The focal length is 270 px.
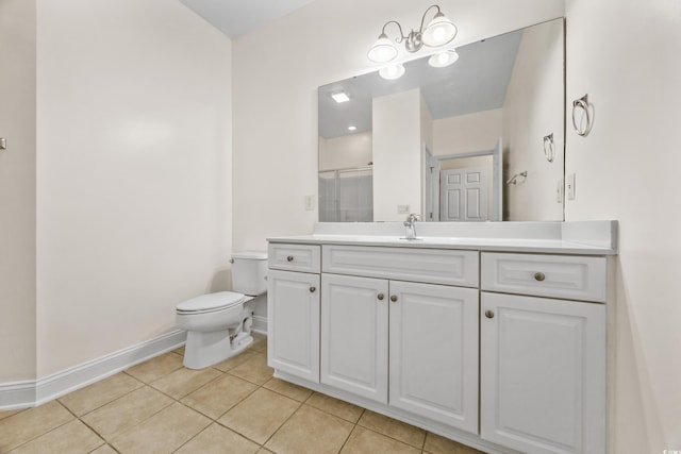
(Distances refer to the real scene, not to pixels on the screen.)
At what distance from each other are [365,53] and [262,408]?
226cm

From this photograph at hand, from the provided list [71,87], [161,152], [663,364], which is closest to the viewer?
[663,364]

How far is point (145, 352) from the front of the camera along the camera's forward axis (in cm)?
184

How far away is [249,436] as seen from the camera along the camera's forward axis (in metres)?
1.18

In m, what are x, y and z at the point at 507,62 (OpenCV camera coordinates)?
(0.92, -0.91, 1.47)

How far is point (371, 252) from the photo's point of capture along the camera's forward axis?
4.18ft

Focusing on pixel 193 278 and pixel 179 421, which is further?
pixel 193 278

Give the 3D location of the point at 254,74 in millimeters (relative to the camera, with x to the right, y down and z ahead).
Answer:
(-747, -1327, 2316)

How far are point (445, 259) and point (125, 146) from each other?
2.06m

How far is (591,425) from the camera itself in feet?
2.87

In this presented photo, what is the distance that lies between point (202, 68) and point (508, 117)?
7.61ft

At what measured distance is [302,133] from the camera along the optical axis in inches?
82.2

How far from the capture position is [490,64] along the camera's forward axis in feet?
4.92

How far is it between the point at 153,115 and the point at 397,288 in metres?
2.04

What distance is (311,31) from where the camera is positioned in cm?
204

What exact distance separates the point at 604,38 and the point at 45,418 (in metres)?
2.88

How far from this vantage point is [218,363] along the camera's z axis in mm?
1813

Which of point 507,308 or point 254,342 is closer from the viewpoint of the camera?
point 507,308

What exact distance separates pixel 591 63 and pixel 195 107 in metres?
2.46

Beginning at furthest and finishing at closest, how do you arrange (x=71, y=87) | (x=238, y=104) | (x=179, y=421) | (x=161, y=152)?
(x=238, y=104), (x=161, y=152), (x=71, y=87), (x=179, y=421)

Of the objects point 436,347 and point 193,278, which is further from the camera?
point 193,278

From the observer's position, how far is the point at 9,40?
4.42 feet

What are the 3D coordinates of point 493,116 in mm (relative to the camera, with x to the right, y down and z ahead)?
(853, -618, 1483)
